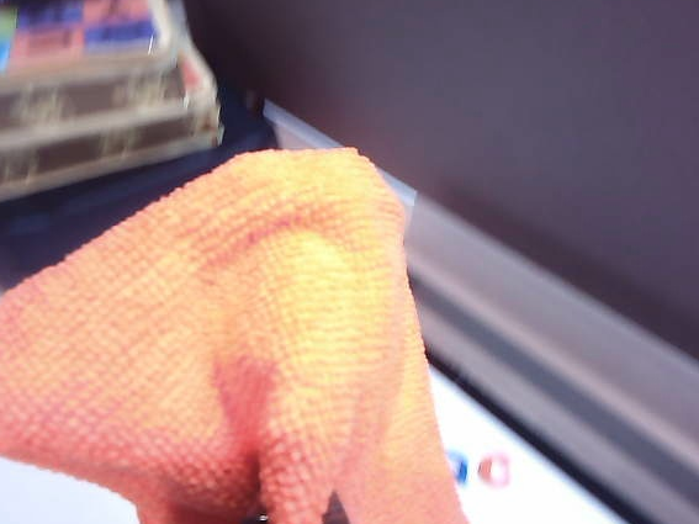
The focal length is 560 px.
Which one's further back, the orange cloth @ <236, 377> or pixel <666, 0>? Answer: pixel <666, 0>
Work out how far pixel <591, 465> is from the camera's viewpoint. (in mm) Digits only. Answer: 384
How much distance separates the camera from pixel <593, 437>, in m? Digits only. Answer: 0.398
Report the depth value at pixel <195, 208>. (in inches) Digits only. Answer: 3.9
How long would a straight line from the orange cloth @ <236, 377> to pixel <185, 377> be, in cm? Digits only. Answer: 0.8
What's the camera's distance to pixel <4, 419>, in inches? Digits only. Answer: 3.2
